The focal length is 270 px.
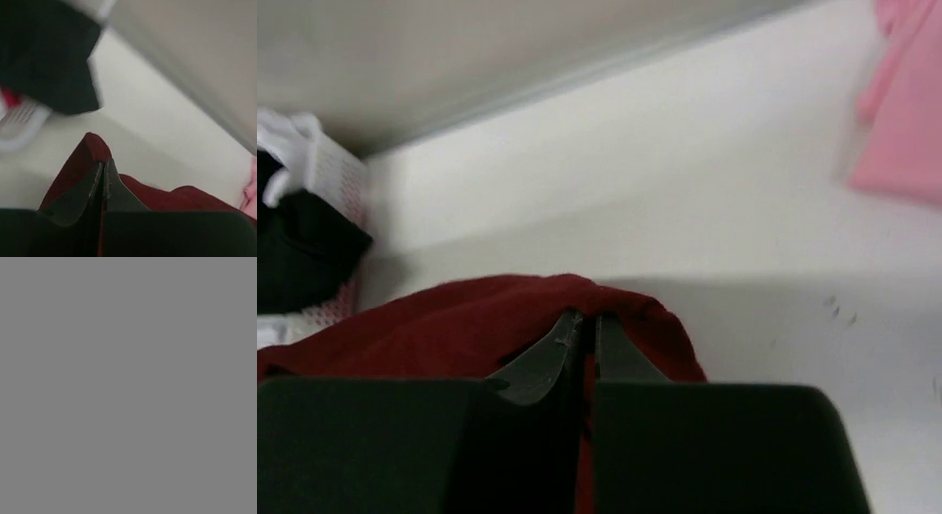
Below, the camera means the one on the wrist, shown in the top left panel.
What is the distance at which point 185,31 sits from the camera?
1.644 feet

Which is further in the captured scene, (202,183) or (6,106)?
(202,183)

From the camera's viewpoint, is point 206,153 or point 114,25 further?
point 206,153

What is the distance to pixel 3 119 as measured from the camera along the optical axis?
1.180 feet

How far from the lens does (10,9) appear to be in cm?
36.4

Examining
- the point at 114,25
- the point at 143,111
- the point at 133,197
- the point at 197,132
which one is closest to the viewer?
the point at 133,197

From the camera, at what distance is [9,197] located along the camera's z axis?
40.8 cm

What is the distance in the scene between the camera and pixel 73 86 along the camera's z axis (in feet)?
1.332

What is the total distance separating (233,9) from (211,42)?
0.079 meters

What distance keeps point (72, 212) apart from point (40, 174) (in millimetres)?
403

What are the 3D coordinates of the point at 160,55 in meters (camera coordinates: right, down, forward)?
(0.067, -0.155, 0.571)

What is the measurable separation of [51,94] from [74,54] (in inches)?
3.18

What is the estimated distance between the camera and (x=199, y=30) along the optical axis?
0.493 m

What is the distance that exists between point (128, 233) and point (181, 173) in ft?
2.190

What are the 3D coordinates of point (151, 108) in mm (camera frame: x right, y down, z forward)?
(57, -49, 668)

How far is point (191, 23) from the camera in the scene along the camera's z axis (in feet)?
1.578

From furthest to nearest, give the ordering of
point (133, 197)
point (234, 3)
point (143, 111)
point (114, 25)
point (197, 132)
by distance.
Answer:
point (197, 132), point (143, 111), point (114, 25), point (234, 3), point (133, 197)

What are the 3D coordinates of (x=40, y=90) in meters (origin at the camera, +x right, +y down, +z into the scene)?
(-0.123, -0.053, 0.364)

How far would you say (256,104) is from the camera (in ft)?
2.151

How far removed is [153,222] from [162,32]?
52.4 cm

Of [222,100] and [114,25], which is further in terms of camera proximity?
[222,100]

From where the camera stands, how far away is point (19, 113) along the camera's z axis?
363mm

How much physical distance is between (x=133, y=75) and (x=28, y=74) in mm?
319
